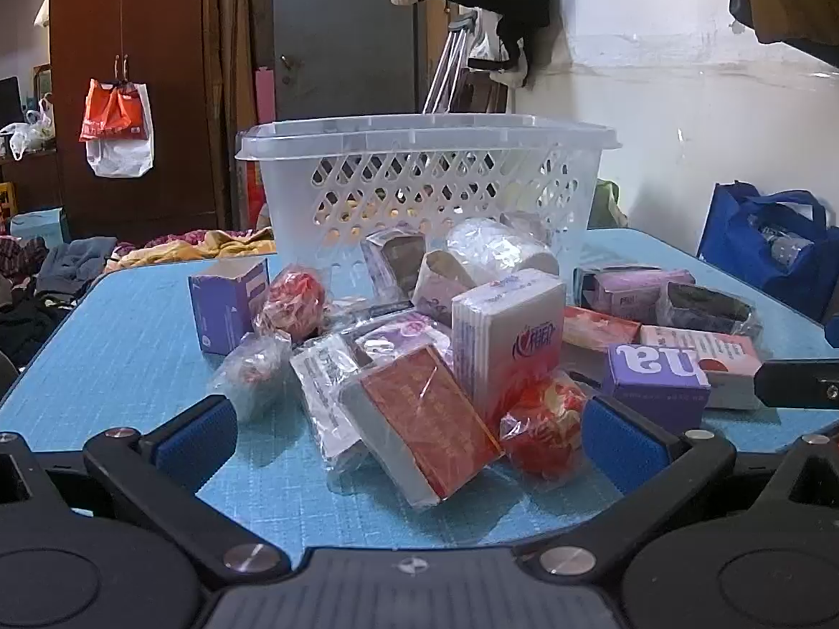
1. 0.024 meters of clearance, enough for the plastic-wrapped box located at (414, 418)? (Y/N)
N
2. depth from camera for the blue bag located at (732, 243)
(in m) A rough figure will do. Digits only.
0.71
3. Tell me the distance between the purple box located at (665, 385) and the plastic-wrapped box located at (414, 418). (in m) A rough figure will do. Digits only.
0.11
